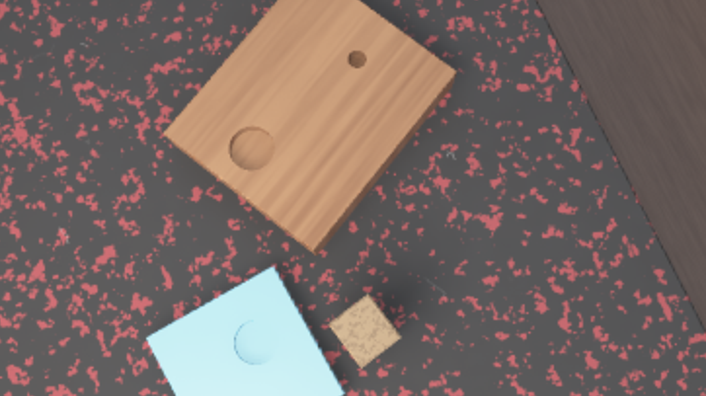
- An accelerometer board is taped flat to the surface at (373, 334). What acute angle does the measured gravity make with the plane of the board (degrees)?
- ~90°
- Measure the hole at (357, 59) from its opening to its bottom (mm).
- ~8 millimeters
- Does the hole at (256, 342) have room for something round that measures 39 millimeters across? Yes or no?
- no
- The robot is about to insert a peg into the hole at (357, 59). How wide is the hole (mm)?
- ~9 millimeters
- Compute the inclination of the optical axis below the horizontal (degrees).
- ~77°
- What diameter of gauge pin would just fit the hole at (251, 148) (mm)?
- ~21 millimeters
